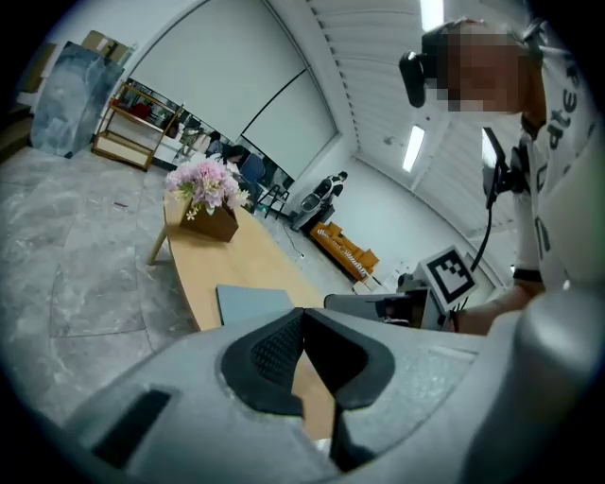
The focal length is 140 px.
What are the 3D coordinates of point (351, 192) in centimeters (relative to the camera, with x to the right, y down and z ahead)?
(138.7, -127.1, 378.6)

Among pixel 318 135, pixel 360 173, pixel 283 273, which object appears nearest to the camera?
pixel 283 273

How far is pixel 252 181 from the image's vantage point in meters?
2.262

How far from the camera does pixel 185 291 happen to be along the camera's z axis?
0.213 meters

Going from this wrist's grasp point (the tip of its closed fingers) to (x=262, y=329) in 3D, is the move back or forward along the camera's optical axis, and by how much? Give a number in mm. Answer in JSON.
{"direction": "back", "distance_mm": 35}

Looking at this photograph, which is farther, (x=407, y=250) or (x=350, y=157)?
(x=350, y=157)

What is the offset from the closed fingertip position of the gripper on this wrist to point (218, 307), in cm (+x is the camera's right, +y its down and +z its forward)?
(-17.0, 8.4, 13.0)

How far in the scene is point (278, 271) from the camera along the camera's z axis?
512 mm

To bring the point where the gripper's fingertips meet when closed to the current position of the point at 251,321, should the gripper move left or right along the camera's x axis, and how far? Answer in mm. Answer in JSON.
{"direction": "left", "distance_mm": 40}

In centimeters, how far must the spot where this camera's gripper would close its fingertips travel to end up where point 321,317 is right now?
2.9

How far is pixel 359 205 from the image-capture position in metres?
3.672

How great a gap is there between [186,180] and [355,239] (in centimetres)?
379.8

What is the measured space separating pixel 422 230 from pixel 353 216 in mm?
1842

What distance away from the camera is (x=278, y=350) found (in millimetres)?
74

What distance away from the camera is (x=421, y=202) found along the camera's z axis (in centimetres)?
300.5

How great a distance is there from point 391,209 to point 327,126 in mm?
2583

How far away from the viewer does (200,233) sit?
367 millimetres

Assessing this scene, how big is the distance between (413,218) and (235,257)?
4078 millimetres

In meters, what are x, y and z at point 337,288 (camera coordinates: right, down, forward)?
(0.586, 0.829, 2.194)

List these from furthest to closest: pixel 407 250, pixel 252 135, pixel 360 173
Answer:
pixel 360 173, pixel 407 250, pixel 252 135

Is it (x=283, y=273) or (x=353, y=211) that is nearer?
(x=283, y=273)

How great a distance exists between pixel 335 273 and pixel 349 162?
10.797ft

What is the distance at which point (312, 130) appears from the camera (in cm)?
260.9

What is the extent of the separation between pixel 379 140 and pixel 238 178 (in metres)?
3.117

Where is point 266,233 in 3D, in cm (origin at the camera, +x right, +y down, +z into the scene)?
(-18.8, -1.9, 73.9)

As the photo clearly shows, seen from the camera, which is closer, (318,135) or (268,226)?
(268,226)

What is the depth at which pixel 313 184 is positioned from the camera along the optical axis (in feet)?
11.812
